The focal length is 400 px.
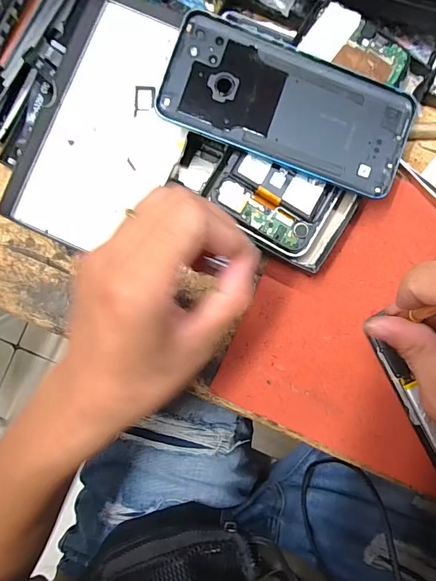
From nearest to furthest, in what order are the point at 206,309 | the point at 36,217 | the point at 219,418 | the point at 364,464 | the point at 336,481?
the point at 206,309
the point at 364,464
the point at 36,217
the point at 219,418
the point at 336,481

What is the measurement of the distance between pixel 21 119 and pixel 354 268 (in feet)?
0.890

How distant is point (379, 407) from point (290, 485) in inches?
8.99

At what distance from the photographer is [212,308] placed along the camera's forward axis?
0.688ft

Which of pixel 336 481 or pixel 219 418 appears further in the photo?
pixel 336 481

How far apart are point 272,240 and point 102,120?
0.504ft

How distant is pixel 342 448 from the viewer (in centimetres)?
27.8

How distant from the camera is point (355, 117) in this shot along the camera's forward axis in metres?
0.279

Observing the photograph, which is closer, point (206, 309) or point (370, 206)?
point (206, 309)

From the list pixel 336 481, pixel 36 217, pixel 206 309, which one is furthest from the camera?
pixel 336 481

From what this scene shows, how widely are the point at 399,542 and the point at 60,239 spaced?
1.494 ft

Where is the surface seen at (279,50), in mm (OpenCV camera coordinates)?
(42, -158, 281)

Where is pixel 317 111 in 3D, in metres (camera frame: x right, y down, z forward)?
(0.068, -0.119, 0.280)

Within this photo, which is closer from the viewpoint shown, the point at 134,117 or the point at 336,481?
the point at 134,117

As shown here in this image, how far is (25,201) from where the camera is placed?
1.009ft

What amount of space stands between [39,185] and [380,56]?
10.07 inches

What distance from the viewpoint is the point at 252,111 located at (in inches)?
10.99

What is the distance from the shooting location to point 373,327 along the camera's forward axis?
22.0 cm

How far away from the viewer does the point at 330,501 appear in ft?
1.399

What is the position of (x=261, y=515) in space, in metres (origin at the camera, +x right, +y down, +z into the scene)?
(0.048, 0.245, 0.414)

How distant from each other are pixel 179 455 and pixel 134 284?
22.8cm

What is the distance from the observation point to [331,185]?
0.279 metres

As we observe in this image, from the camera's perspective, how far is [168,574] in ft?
0.937
